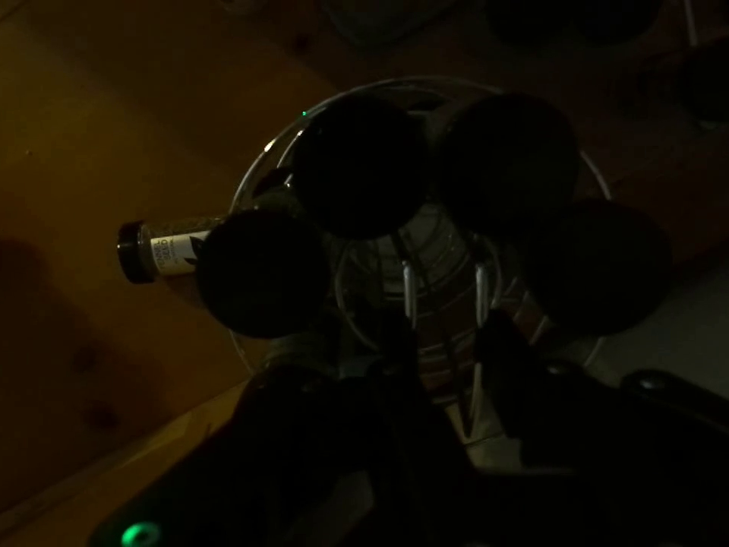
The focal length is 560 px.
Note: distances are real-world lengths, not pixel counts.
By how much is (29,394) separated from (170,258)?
195 millimetres

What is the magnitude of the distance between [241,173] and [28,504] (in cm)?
34.0

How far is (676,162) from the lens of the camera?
1.344 feet

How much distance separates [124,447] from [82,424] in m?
0.040

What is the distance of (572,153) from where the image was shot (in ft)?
0.577

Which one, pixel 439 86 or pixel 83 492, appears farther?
pixel 83 492

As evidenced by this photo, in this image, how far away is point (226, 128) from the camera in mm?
396

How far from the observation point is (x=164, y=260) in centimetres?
38.0

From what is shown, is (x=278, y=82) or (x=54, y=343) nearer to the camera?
(x=278, y=82)

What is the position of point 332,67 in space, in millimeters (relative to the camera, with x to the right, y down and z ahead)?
(-22, -143, 387)

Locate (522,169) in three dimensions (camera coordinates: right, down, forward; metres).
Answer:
(0.049, -0.033, 0.177)

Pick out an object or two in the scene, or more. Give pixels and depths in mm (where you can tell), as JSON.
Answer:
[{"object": "fennel seed jar", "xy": [171, 247], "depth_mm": 376}, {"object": "wire loop handle", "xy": [410, 293]}]

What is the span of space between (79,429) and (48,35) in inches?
12.15

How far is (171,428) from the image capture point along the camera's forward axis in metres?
0.446

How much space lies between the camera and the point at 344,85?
39.0cm

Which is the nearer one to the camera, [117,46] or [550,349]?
[117,46]

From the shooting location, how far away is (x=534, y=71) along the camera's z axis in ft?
1.283

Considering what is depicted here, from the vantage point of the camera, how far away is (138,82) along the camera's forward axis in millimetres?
386
